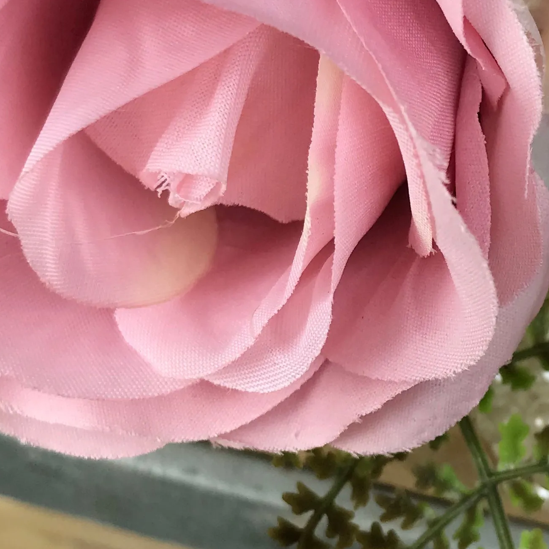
> How far into the scene is the pink silk rose, counting from the camera in centimetres? A rough figure will do.
16
